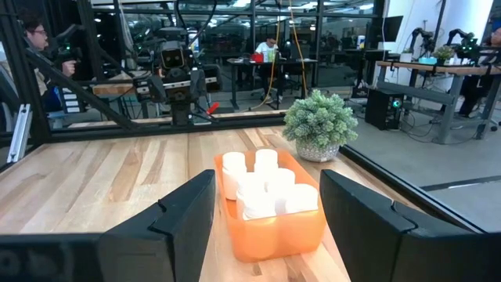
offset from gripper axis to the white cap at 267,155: 2.0 centimetres to the right, then 11.3 centimetres down
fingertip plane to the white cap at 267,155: 28.4 centimetres
